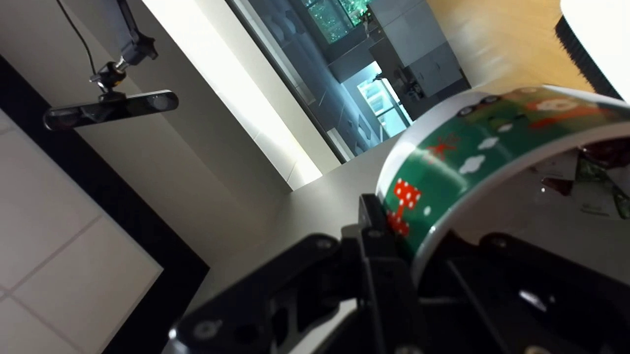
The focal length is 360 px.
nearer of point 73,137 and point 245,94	Point 73,137.
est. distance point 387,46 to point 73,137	10.6 feet.
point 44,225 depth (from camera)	5.7 feet.
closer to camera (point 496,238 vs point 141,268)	Point 496,238.
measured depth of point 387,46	13.5 feet.
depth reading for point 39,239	5.5 feet.
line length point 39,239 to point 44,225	0.2 feet.
